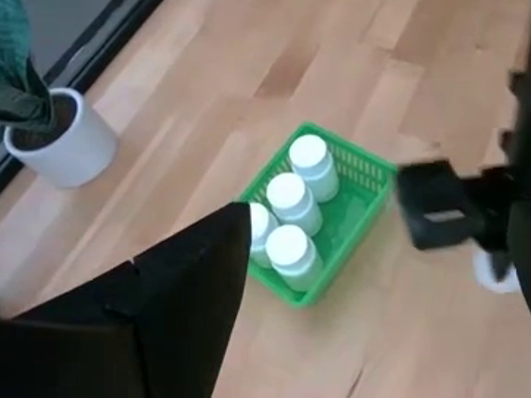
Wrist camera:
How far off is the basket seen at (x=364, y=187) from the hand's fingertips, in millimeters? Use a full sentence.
The basket seen at (x=364, y=187) lies roughly 381 mm from the fingertips.
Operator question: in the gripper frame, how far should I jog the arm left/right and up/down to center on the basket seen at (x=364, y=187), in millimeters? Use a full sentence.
The sideways and vertical offset from the gripper's axis to the basket seen at (x=364, y=187) is 33 mm to the right and 157 mm down.
